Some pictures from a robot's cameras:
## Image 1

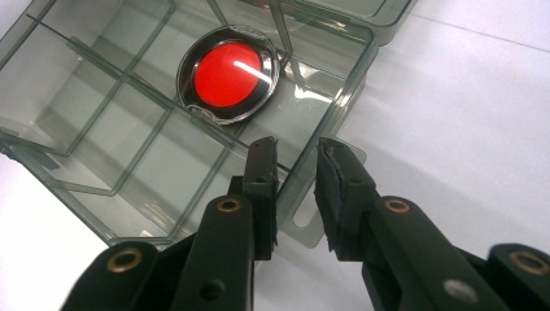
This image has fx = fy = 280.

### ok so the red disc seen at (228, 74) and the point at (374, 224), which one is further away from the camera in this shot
The red disc seen at (228, 74)

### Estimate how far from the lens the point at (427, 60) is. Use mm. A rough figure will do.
143mm

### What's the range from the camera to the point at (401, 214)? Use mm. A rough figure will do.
68mm

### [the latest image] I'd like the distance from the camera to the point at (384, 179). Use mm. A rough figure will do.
134mm

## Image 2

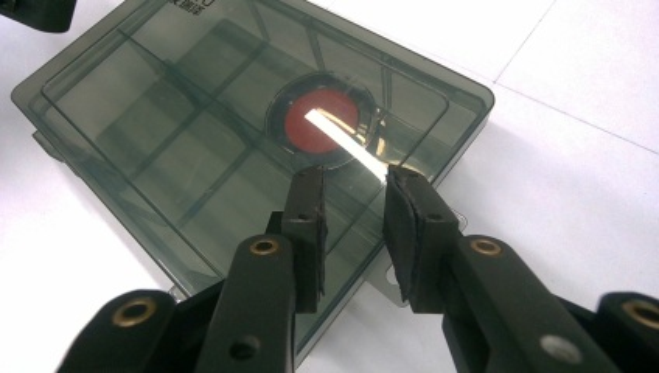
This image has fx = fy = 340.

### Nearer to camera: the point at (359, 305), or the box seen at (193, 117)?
The point at (359, 305)

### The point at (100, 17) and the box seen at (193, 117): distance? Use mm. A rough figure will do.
144mm

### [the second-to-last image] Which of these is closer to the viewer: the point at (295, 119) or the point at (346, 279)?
The point at (346, 279)

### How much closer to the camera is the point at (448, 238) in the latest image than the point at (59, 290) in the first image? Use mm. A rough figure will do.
89mm

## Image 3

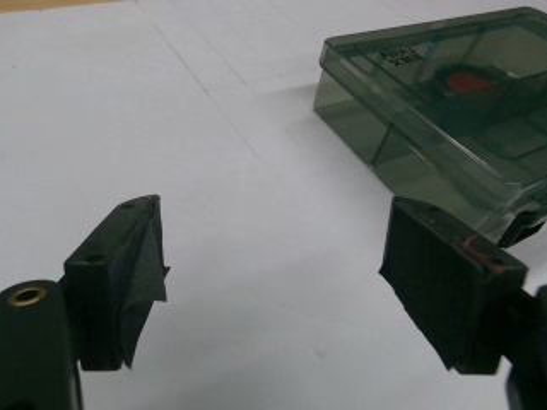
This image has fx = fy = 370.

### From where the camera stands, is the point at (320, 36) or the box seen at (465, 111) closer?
The box seen at (465, 111)

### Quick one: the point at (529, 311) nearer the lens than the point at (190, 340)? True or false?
True

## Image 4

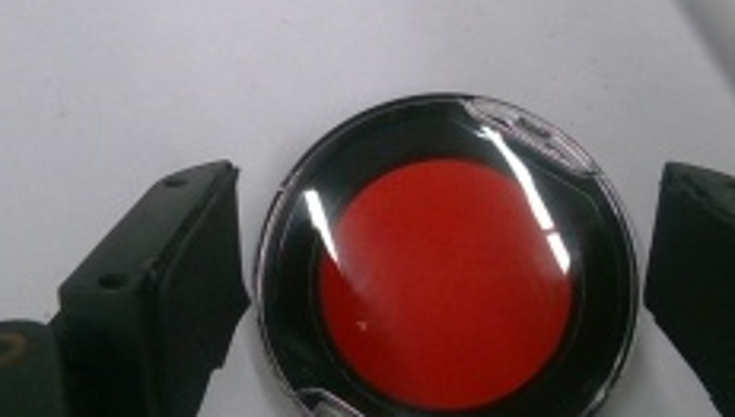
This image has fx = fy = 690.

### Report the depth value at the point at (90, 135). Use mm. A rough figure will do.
130mm

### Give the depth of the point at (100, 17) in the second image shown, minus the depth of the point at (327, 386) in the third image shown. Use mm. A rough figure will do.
124mm

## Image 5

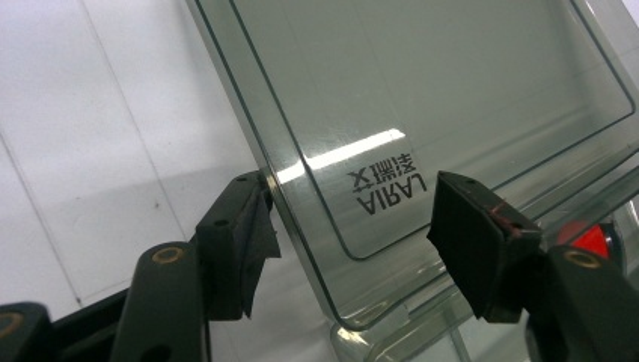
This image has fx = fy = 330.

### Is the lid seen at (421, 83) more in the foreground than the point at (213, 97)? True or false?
False

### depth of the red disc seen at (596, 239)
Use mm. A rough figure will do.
154mm

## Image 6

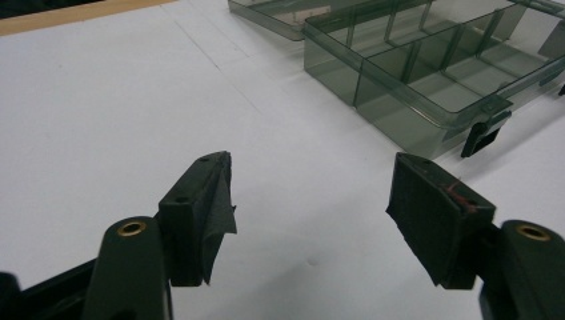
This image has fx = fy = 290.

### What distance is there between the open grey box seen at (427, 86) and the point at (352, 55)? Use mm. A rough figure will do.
83mm

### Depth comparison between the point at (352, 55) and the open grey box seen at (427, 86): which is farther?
The open grey box seen at (427, 86)

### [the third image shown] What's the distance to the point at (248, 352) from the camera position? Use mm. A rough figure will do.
144mm

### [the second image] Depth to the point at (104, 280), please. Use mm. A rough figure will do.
179mm

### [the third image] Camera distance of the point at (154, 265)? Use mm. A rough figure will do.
92mm

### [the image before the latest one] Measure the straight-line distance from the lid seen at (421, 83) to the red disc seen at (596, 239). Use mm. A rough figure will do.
113mm

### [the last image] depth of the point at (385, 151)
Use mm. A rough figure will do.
183mm

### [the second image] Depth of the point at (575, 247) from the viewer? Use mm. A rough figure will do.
148mm

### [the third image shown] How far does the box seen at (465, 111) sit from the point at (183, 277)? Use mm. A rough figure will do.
194mm

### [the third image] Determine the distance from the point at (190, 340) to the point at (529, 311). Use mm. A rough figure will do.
111mm

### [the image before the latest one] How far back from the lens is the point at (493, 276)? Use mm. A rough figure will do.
70mm

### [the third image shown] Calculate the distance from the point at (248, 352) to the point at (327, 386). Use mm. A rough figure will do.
32mm

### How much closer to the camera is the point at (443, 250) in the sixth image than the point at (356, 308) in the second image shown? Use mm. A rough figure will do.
81mm

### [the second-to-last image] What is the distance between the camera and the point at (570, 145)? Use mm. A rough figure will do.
172mm

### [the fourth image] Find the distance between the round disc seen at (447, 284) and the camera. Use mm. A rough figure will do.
111mm

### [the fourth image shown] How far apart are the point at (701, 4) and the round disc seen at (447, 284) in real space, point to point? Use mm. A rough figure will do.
69mm

